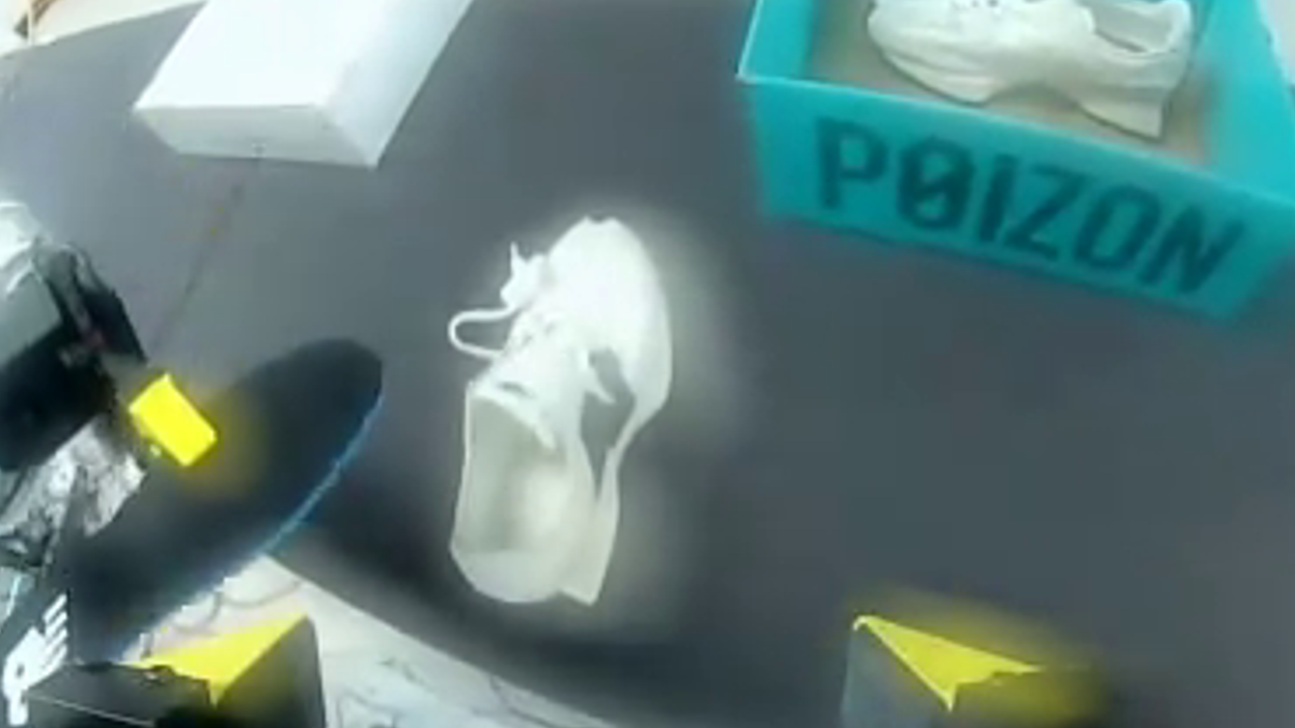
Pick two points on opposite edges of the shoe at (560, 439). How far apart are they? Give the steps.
True size ≈ 25.2 cm
Edge pixels: (560, 239), (560, 593)
Size in pixels = 593 − 239 = 354 px
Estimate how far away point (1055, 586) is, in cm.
40.7
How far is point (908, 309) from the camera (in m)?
0.508
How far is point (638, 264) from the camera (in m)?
0.530
